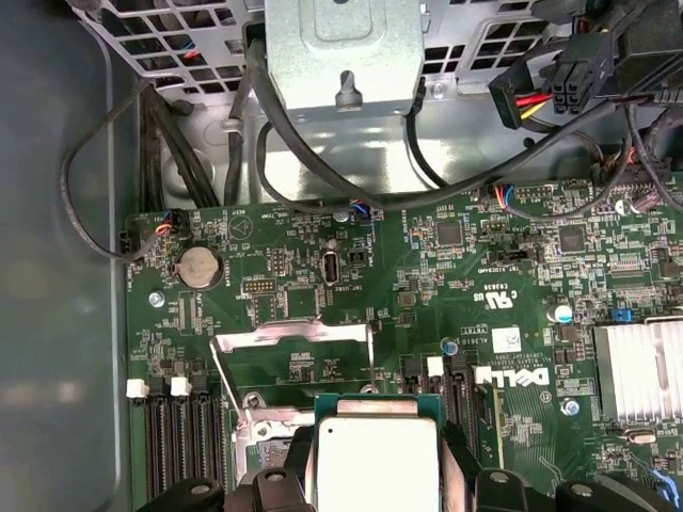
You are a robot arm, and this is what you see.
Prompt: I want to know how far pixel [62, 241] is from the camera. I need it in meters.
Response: Its depth is about 0.172 m.

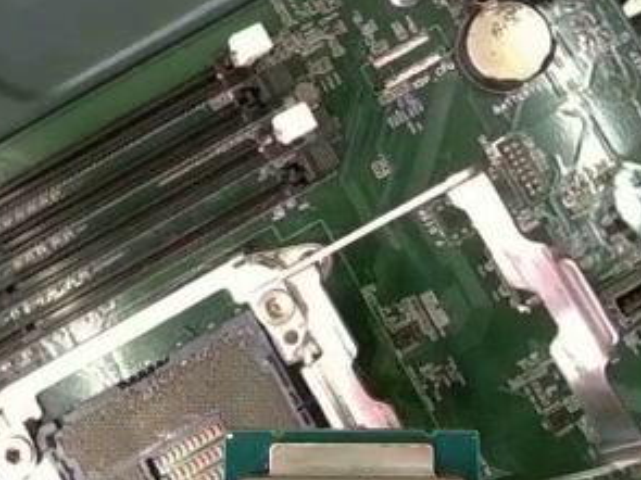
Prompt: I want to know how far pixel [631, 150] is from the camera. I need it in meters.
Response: Its depth is about 0.207 m.

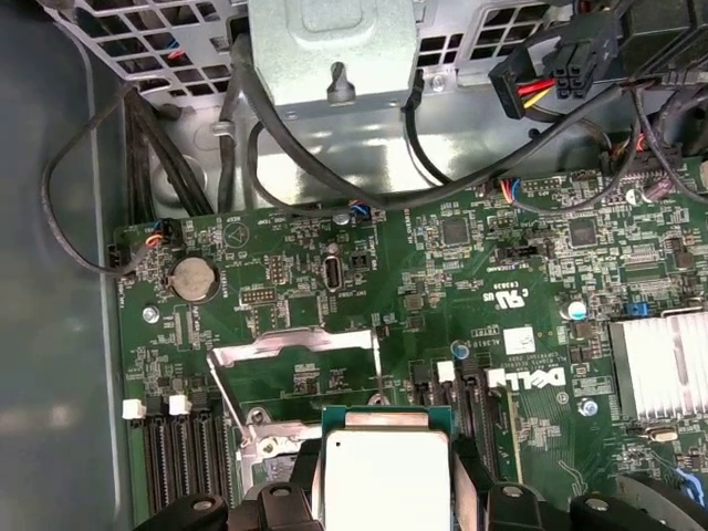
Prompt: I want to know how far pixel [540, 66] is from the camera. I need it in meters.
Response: Its depth is about 0.184 m.

